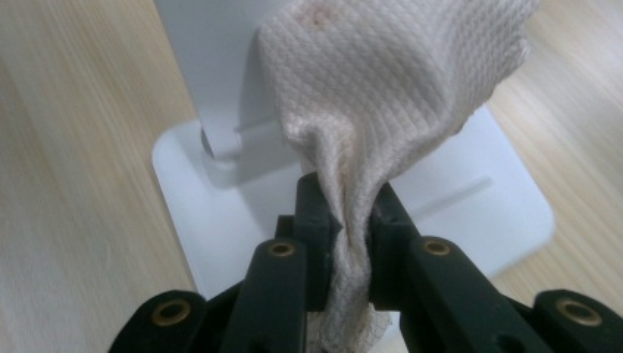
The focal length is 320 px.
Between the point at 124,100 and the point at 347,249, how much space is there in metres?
0.150

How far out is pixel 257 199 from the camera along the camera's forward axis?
0.142 meters

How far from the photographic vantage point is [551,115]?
201 mm

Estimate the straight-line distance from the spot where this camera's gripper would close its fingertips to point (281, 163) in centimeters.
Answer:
4.2

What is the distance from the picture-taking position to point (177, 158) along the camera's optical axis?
146 mm

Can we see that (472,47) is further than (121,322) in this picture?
No

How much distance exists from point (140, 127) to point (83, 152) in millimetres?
29

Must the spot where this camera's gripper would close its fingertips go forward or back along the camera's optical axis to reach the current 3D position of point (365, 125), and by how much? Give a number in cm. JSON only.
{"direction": "back", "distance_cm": 3.0}

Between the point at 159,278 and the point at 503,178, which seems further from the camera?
the point at 503,178

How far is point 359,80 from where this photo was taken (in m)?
0.078

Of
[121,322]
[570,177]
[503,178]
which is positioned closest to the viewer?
[121,322]

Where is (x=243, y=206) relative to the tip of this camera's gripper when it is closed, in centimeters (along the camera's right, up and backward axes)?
(-3.8, -0.7, -2.7)

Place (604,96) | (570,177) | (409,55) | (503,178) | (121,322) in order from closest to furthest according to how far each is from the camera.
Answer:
1. (409,55)
2. (121,322)
3. (503,178)
4. (570,177)
5. (604,96)

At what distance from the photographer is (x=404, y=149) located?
0.081 meters

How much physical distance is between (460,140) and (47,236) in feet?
0.659

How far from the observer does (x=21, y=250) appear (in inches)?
5.40

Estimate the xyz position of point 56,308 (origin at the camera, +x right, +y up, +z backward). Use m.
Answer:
(-0.105, -0.055, -0.131)

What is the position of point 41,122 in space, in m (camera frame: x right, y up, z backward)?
(-0.134, 0.027, -0.157)

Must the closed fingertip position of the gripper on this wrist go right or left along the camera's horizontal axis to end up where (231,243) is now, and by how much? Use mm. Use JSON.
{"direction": "left", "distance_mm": 42}

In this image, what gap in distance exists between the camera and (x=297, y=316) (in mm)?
51

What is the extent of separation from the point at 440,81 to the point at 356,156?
27 mm

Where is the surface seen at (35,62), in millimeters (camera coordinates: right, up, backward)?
(-146, 60, -168)

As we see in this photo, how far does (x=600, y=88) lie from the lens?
214 millimetres

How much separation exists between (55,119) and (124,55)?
1.94 inches

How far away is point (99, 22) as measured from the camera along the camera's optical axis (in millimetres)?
181

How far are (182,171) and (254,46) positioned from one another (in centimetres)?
8.3

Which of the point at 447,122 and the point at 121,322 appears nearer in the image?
the point at 447,122
